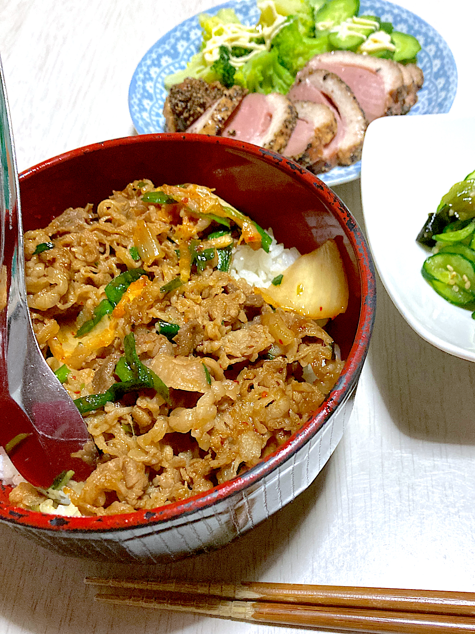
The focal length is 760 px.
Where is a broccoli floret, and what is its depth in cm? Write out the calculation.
Location: (264, 74)
Opposite edges: (236, 72), (293, 76)
Size in the image = sqrt((293 - 236)**2 + (76 - 72)**2) = 57 px
Physical size ~ 3.5 cm
Depth = focal length * physical size / size in the image = 760 * 3.5 / 57 = 46.7 cm
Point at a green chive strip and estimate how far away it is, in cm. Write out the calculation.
Location: (143, 369)
Opposite edges: (123, 338), (168, 403)
Size in the image = sqrt((168 - 123)**2 + (403 - 338)**2) = 79 px
Physical size ~ 2.9 cm
Depth = focal length * physical size / size in the image = 760 * 2.9 / 79 = 27.9 cm
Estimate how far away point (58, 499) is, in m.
0.28
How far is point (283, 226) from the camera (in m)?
0.33
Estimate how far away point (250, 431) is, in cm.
27.8
